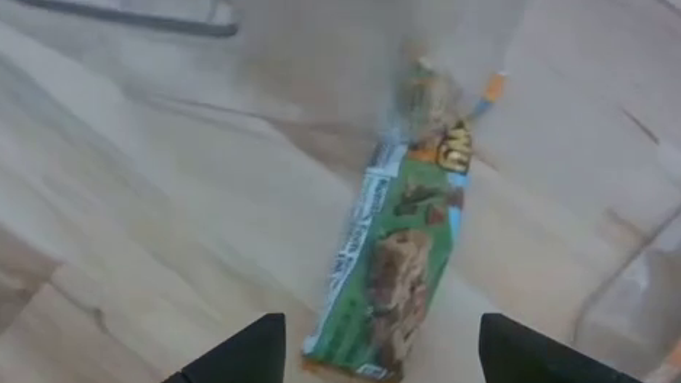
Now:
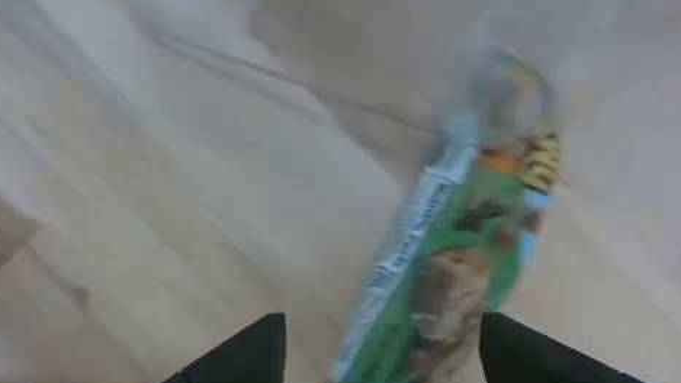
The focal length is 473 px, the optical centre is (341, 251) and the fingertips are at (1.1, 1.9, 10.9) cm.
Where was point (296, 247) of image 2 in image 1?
[269, 251]
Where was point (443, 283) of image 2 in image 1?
[393, 261]
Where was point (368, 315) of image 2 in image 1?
[332, 296]
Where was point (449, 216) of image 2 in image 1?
[390, 205]
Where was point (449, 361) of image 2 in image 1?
[404, 325]
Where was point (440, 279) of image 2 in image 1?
[390, 258]
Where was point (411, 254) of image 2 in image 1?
[362, 240]
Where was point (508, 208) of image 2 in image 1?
[436, 190]
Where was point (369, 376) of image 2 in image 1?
[336, 344]
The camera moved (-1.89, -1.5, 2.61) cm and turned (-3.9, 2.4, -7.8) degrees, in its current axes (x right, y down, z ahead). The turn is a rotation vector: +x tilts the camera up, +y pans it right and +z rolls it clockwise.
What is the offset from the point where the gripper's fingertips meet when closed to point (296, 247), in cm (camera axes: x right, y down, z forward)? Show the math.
In image 1: (269, 251)
Lens distortion: small
With the camera's turn undone = (269, 251) rotated by (3.9, -2.4, 7.8) degrees = (251, 207)
Shift in x = 251 - 296 = -45 px
Pixels from centre = 251 - 341 = -90 px
Depth = (focal length * move right - pixels from centre * move ahead) / shift = (473 * (-1.89) - (-90) * 2.61) / (-45) = (-893.97 - (-234.9)) / (-45) = -659.07 / (-45) = 14.6 cm
Right of the camera = (x - centre x) * depth / focal length = (296 - 341) * 14.6 / 473 = -1.4 cm
Down from the camera = (y - centre y) * depth / focal length = (247 - 251) * 14.6 / 473 = -0.1 cm
From the fingertips = (right, down, depth) - fingertips = (-1.4, -0.1, 14.6) - (1.1, 1.9, 10.9) = (-2.5, -2.0, 3.7) cm
Between the fingers? no
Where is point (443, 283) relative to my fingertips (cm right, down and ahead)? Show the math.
In image 1: (393, 261)
Lens distortion: small
With the camera's turn undone = (393, 261) rotated by (3.9, -2.4, 7.8) degrees = (373, 235)
Shift in x = 373 - 443 = -70 px
Pixels from centre = 373 - 341 = 32 px
Depth = (focal length * move right - pixels from centre * move ahead) / shift = (473 * (-1.89) - 32 * 2.61) / (-70) = (-893.97 - 83.52) / (-70) = -977.49 / (-70) = 14.0 cm
Right of the camera = (x - centre x) * depth / focal length = (443 - 341) * 14.0 / 473 = 3.0 cm
Down from the camera = (y - centre y) * depth / focal length = (283 - 251) * 14.0 / 473 = 0.9 cm
From the fingertips = (right, down, depth) - fingertips = (3.0, 0.9, 14.0) - (1.1, 1.9, 10.9) = (1.9, -1.0, 3.1) cm
Between the fingers? no
